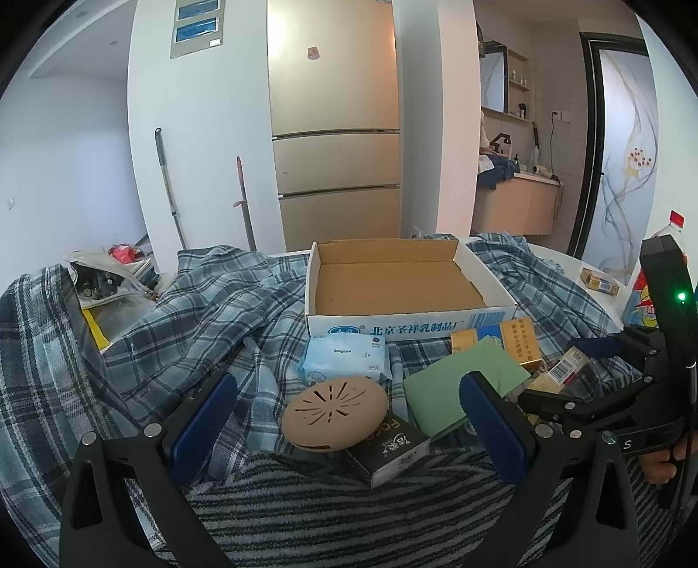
Input: Tell me the distance between the camera and point <547, 241>.
Output: 166.4 centimetres
Input: Tell me the distance between the camera and the grey-and-black striped towel seen at <306, 511>.
Output: 11.1 centimetres
Input: Tell me the distance between the camera and point <562, 382>.
Output: 15.1 centimetres
Input: Tell me the distance between the camera and point <329, 417>.
Output: 16.9 centimetres
Input: Tell me the distance between the camera and point <234, 118>.
Output: 115.8 centimetres
Input: Tell me the distance between the camera and point <365, 379>.
Output: 20.6 centimetres
Input: What's the range from the camera to point <413, 369>?
Output: 25.1 centimetres
Input: How distant is point <365, 379> from the grey-and-black striped towel seen at <306, 511>?
Output: 11.4 centimetres
